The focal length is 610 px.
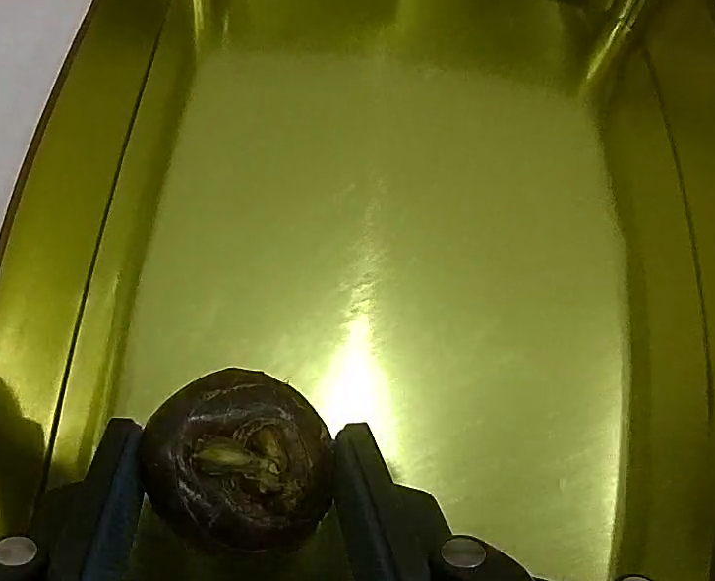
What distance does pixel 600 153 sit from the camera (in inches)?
7.05

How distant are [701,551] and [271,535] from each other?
120 mm

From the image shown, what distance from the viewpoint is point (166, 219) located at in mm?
153

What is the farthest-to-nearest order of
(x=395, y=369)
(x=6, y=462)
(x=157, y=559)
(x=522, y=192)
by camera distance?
1. (x=522, y=192)
2. (x=395, y=369)
3. (x=157, y=559)
4. (x=6, y=462)

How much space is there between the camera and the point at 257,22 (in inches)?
7.16

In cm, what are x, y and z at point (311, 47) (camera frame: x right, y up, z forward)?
(-1.2, 7.6, 18.0)

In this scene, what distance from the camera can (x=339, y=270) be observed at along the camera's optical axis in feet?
0.506

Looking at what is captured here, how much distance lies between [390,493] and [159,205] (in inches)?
3.93

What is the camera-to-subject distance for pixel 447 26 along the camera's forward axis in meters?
0.190

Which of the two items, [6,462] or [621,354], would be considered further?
[621,354]

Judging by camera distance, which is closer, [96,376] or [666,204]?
[96,376]

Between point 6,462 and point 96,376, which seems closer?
point 6,462

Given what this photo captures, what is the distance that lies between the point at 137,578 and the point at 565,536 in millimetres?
103

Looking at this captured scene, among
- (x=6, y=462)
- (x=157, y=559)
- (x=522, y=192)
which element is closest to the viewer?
(x=6, y=462)

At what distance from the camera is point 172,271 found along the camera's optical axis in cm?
14.8

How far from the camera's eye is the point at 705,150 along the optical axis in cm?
16.4

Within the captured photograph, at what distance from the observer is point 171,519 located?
4.19 inches

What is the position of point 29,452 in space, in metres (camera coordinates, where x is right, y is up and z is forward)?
(-0.069, -0.036, 0.113)

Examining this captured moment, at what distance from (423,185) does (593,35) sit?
101mm

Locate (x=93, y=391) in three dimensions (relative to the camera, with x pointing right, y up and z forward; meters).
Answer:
(-0.063, -0.025, 0.135)

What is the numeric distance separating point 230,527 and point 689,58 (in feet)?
0.624

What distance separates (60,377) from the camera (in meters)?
0.129

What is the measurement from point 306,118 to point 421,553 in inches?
4.98
